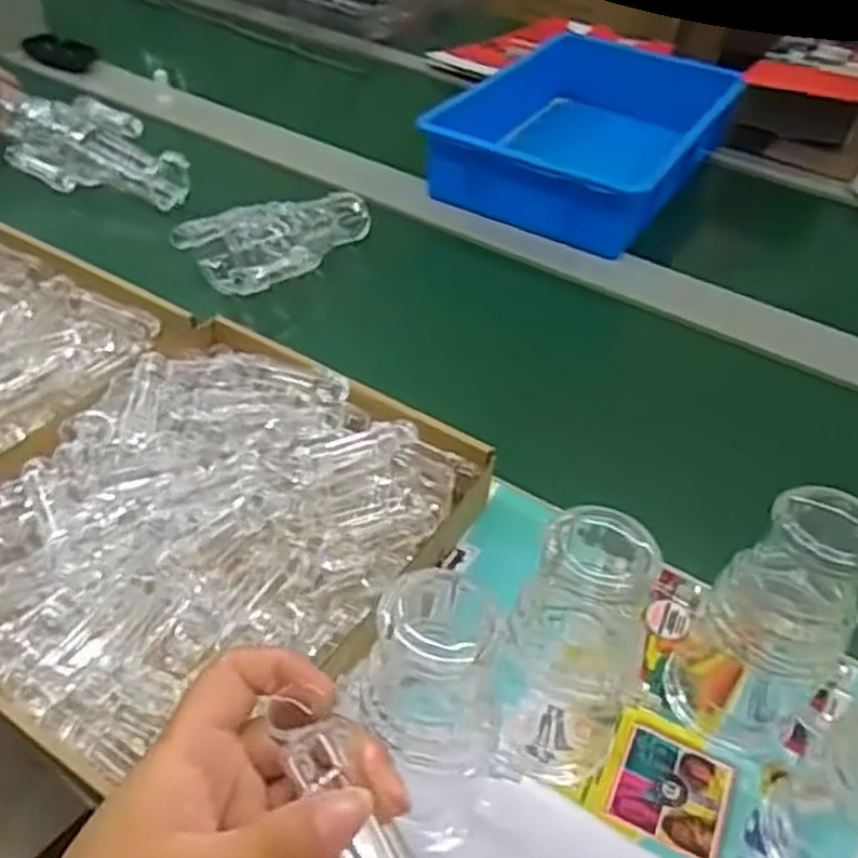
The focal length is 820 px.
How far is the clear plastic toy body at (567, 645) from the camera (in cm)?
43.1
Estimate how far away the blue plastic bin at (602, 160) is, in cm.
99.5
